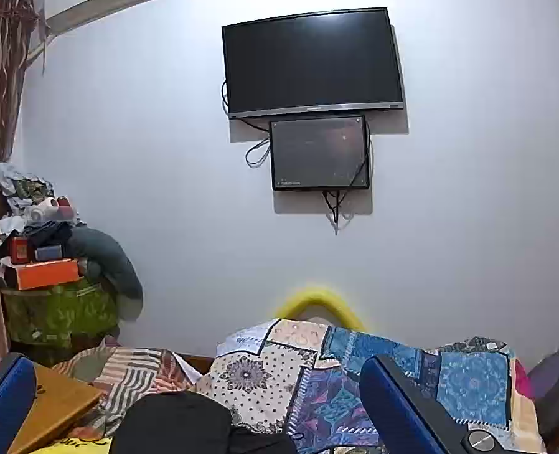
Prompt: Judge whether the surface at (267,257) lies more than 3m away from the camera.
Response: No

Prompt: Depth reading at the television at (312,60) in metres? A rough figure will do.
Response: 1.5m

Prompt: how far away is the surface at (255,2) from the camera in this shot
[metres] A rough figure will do.
Response: 1.5m

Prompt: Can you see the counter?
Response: No

